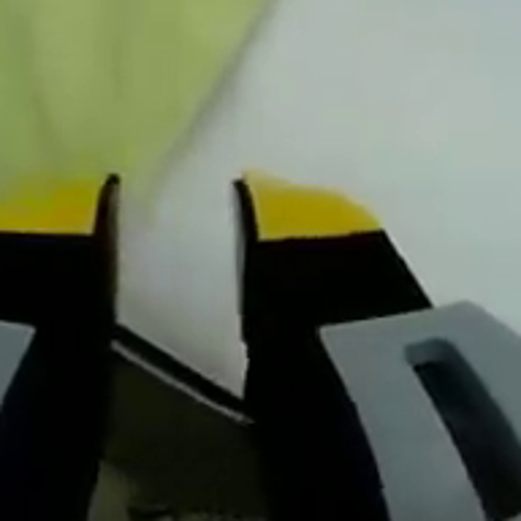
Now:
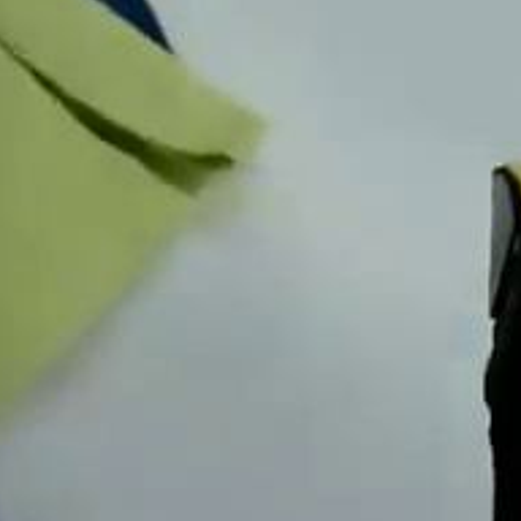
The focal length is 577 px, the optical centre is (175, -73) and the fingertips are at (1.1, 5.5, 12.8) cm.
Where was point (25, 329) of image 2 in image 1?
[189, 52]
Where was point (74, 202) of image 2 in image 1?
out of view
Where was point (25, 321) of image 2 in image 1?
[187, 44]
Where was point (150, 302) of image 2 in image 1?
out of view
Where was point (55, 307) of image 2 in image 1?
[216, 11]
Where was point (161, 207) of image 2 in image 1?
out of view
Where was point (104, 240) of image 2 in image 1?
out of view
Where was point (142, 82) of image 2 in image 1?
out of view
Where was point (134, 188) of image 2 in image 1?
out of view
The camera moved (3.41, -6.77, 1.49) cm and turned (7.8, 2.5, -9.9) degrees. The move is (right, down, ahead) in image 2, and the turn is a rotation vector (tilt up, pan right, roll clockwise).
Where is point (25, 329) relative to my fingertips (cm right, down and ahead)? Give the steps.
Match in image 1: (189, 52)
Lens distortion: too large to triangulate
Estimated depth ≈ 13.7 cm
Right of the camera ≈ -4.5 cm
Down from the camera ≈ 12.0 cm
Offset = (right, down, depth) - fingertips = (-4.5, 12.0, 13.7) - (1.1, 5.5, 12.8) = (-5.6, 6.5, 0.9) cm
Would the fingertips close on that exact spot? no
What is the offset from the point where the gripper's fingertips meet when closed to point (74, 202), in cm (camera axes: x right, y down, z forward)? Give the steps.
Match in image 1: out of view, so can't triangulate
Estimated depth ≈ 16.7 cm
Right of the camera ≈ -3.2 cm
Down from the camera ≈ 8.8 cm
Offset = (right, down, depth) - fingertips = (-3.2, 8.8, 16.7) - (1.1, 5.5, 12.8) = (-4.3, 3.3, 3.9) cm
Would the fingertips close on that exact spot? no
